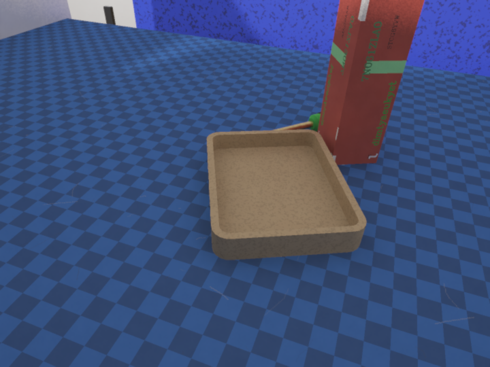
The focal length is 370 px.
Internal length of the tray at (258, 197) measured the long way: 12.6 cm
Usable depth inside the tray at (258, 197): 1.5 cm
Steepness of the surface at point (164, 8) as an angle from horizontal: 90°
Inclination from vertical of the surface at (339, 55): 0°
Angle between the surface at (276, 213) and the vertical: 90°
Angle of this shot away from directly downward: 52°
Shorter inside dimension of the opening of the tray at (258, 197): 9.5 cm
